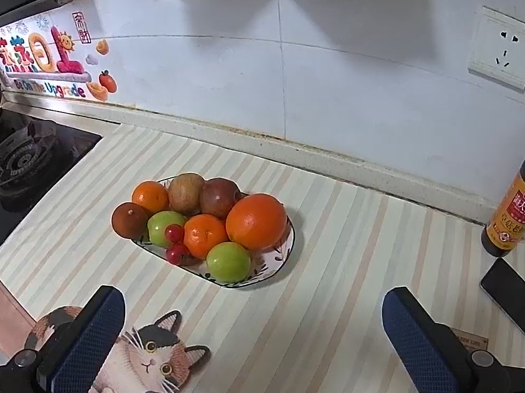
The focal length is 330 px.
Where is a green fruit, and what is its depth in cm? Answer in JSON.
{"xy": [229, 261], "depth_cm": 40.5}
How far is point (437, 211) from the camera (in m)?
0.496
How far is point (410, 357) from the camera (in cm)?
8.7
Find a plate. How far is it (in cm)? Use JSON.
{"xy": [268, 264], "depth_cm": 45.1}
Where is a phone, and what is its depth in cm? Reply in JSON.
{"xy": [503, 285], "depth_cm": 37.6}
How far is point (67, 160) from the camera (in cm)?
68.4
